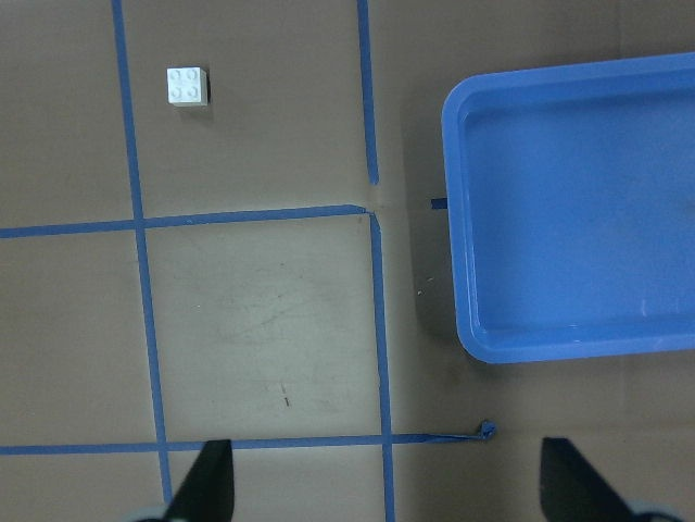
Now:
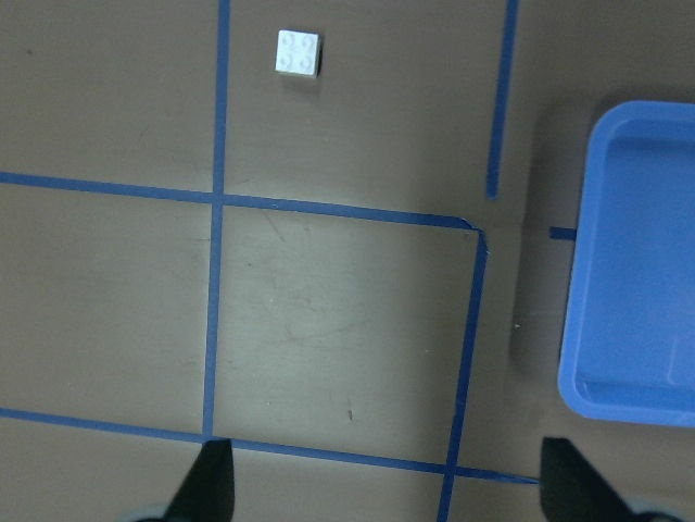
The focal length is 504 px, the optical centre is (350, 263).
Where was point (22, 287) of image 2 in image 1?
out of view
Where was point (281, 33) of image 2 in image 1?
[169, 71]
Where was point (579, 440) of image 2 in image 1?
[498, 391]
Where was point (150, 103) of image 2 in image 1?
[70, 151]
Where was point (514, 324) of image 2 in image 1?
[416, 292]
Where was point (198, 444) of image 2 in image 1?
[154, 452]
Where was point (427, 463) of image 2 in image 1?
[364, 436]
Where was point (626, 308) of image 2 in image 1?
[511, 260]
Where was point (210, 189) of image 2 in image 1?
[131, 217]
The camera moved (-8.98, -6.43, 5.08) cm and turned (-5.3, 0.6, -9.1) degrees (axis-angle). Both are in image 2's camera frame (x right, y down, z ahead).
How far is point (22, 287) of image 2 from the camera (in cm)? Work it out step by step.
Match in image 1: out of view, so can't triangulate
Depth by eye ≈ 48.4 cm
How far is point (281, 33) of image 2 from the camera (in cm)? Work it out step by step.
Match in image 1: (169, 71)
Lens distortion: small
Without the rotation = (169, 71) rotated by (5.3, -0.6, 9.1) degrees = (193, -14)
Shift in x = 193 − 281 = -88 px
Pixels from centre = 193 − 350 = -157 px
Depth = (focal length × move right − pixels from centre × move ahead) ÷ shift = (504 × (-8.98) − (-157) × 5.08) ÷ (-88) = (-4525.92 − (-797.56)) ÷ (-88) = -3728.36 ÷ (-88) = 42.4 cm
